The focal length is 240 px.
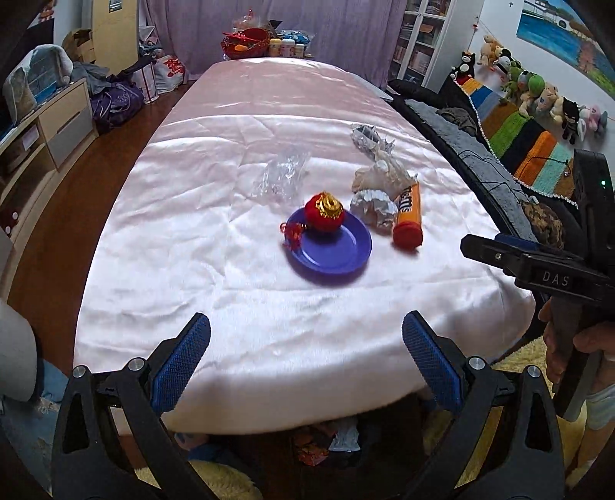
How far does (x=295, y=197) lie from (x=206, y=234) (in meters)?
0.099

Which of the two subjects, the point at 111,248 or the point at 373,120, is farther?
the point at 373,120

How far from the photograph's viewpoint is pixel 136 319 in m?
0.143

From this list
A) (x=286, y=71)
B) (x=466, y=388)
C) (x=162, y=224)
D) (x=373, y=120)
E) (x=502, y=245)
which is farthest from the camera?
(x=286, y=71)

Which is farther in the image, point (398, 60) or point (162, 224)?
point (398, 60)

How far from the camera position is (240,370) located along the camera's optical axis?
0.450 feet

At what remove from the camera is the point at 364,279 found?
200mm

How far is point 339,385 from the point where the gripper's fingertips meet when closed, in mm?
66

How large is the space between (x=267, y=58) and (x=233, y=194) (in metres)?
0.822

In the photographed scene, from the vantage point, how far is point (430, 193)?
29.8 cm

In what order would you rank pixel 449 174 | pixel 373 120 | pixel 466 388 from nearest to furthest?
pixel 466 388
pixel 449 174
pixel 373 120

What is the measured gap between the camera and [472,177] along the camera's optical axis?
0.860 m

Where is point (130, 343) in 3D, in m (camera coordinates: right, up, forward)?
(-0.133, -0.072, 0.129)

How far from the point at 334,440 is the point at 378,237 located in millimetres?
439

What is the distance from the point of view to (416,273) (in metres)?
0.211

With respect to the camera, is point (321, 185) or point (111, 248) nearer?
point (111, 248)

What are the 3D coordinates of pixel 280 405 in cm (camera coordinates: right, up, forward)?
(-1.9, -10.5, 13.2)

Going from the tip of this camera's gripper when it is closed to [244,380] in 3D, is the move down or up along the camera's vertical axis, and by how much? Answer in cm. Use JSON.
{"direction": "down", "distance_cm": 5.2}

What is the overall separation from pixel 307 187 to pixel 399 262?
0.128 meters

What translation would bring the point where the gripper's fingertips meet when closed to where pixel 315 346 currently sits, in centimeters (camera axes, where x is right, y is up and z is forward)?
(0.5, -3.5, 2.7)

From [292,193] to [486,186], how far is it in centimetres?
100.8

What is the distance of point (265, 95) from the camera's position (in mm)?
428

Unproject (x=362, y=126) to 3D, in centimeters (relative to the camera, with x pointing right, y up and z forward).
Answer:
(8.7, 19.4, 33.8)

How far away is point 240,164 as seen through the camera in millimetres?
268

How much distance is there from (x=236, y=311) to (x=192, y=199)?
0.132 meters

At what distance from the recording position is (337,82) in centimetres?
59.8

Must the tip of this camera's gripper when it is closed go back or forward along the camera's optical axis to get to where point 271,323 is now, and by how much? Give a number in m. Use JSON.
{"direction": "forward", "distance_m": 0.033}
